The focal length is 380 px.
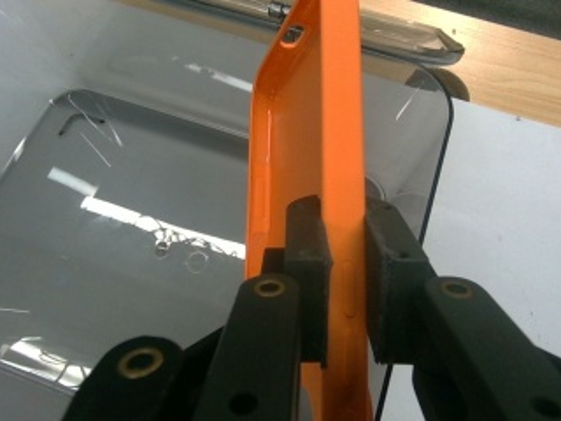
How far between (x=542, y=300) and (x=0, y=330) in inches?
11.53

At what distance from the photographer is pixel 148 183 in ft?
0.766

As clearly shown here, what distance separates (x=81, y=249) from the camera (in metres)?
0.221

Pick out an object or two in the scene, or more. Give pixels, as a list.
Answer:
- orange case (319, 148)

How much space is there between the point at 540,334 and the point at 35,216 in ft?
0.956

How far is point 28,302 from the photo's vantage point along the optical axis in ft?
0.694

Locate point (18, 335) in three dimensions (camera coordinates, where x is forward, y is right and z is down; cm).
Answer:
(20.6, -13.6, 6.5)

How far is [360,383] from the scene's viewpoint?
8.3 cm

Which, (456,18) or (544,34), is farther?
(544,34)

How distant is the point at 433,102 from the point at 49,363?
270 millimetres

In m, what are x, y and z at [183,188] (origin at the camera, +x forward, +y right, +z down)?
(0.232, -0.058, -0.013)

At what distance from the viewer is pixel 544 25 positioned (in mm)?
1111

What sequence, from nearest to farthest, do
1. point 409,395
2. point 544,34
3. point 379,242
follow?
1. point 379,242
2. point 409,395
3. point 544,34

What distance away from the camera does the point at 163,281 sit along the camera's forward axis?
21.3 cm

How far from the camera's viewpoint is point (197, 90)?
0.255m

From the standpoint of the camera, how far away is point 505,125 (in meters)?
0.241

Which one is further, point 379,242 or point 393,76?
point 393,76

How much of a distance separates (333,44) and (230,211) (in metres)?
0.141
